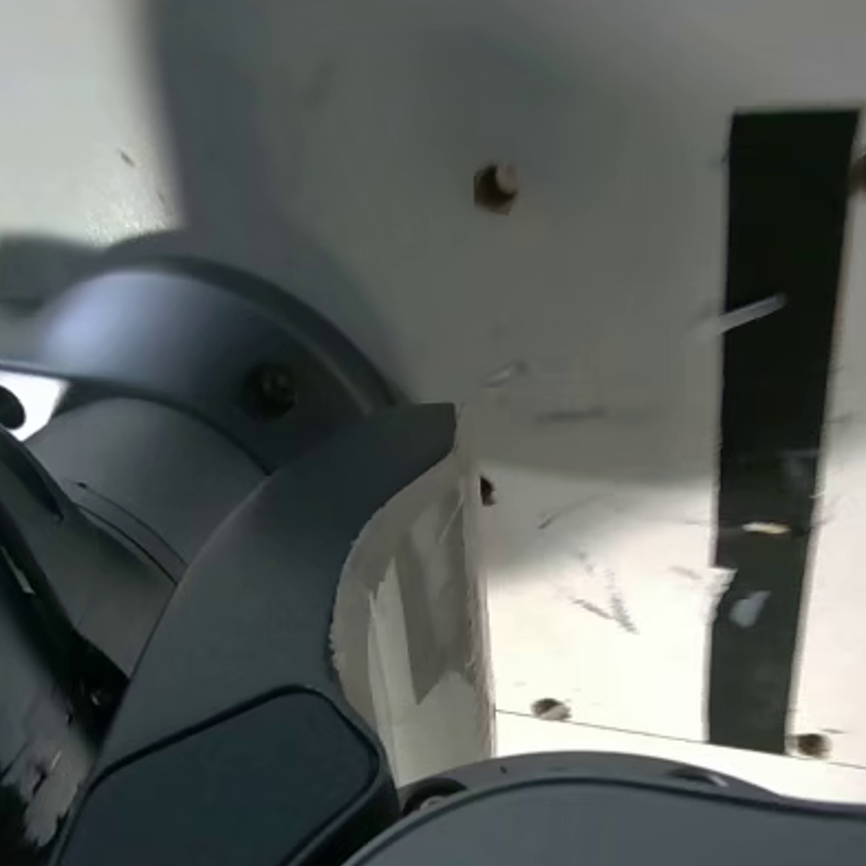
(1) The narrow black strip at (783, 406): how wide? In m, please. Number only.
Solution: 0.019
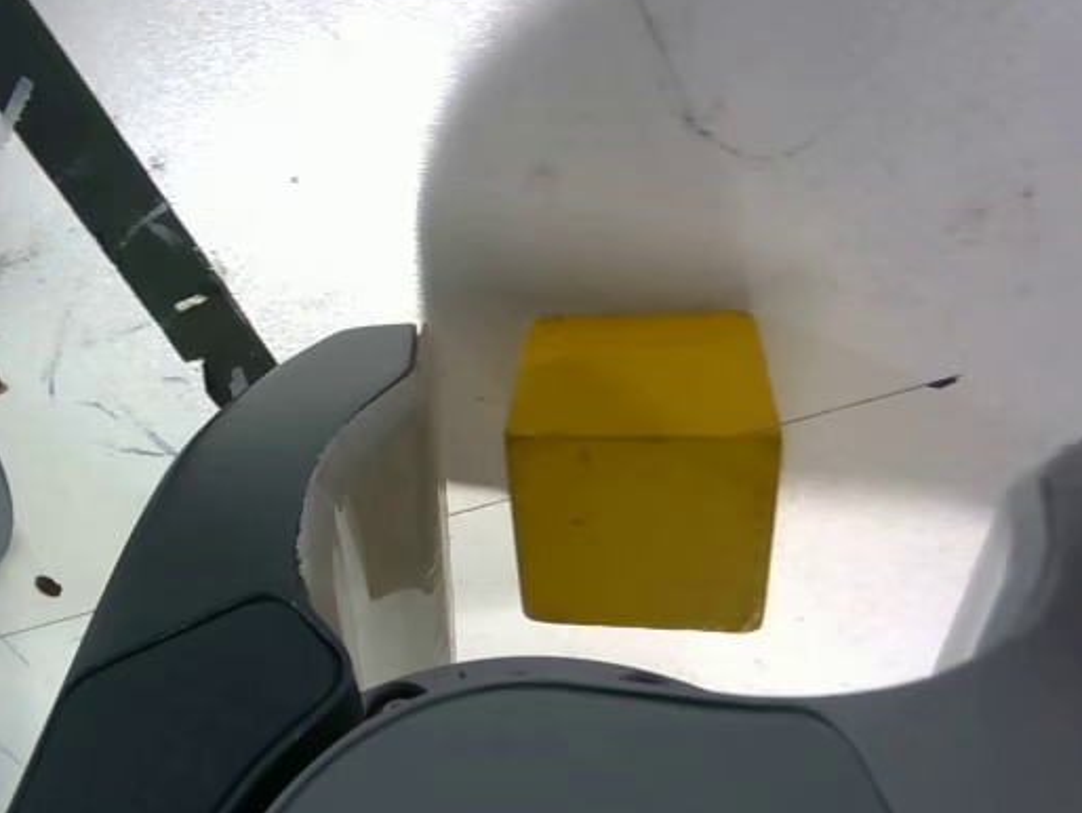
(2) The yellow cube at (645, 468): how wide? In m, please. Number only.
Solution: 0.040
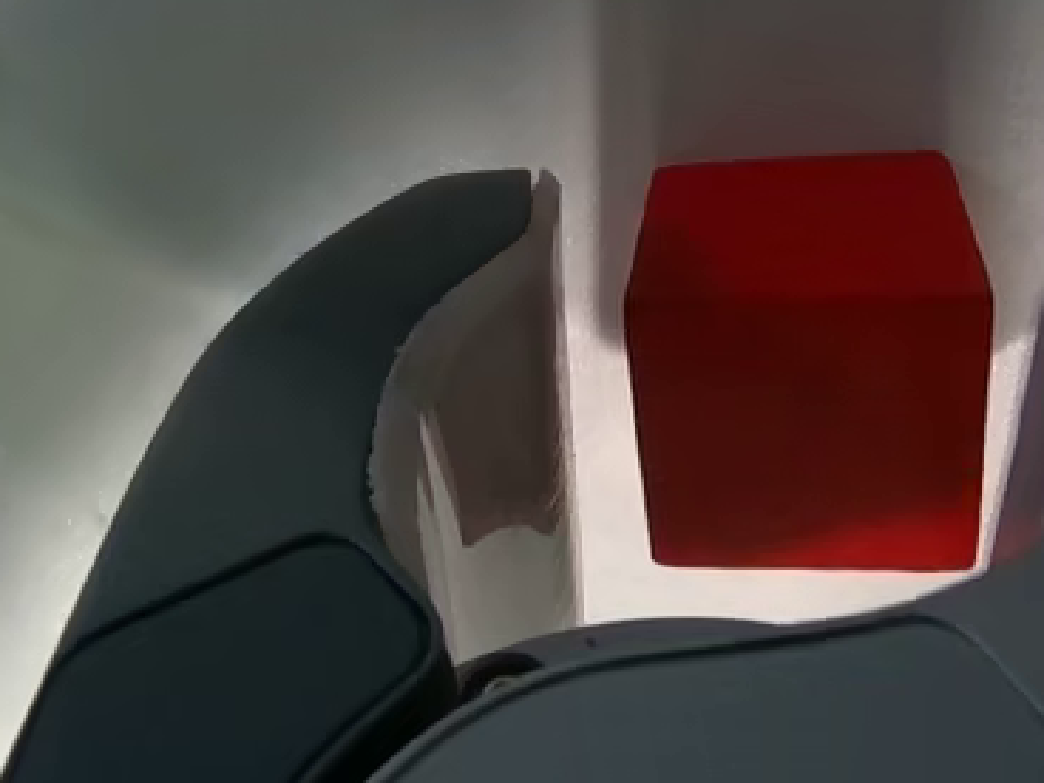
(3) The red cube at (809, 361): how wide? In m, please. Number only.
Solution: 0.038
